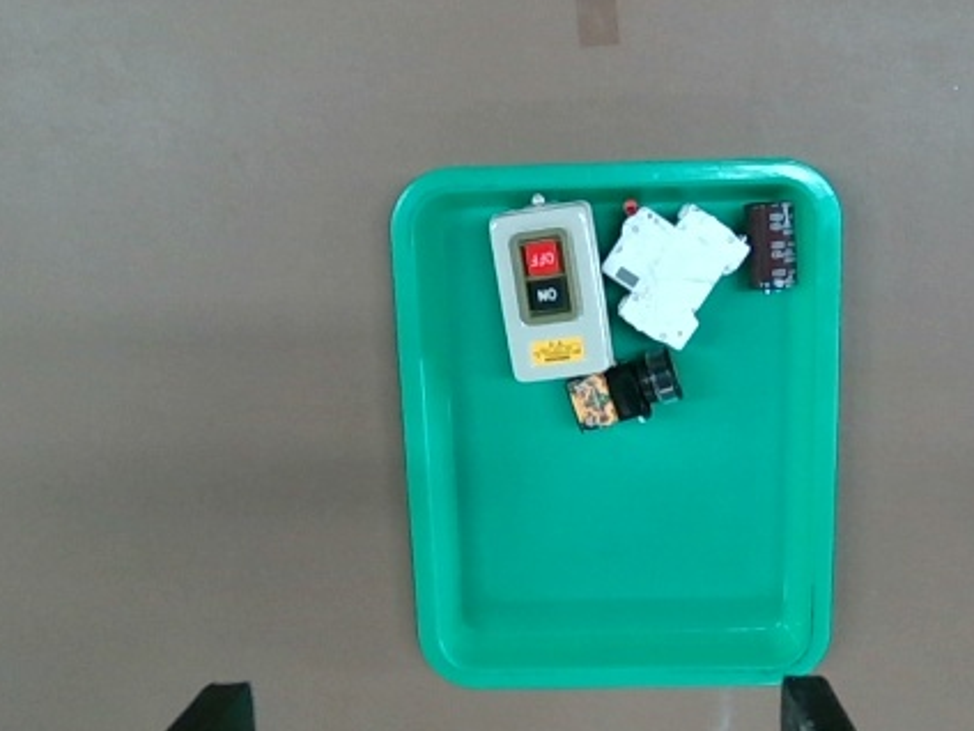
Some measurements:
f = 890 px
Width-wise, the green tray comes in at 0.263 m.
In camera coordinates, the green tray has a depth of 0.567 m.
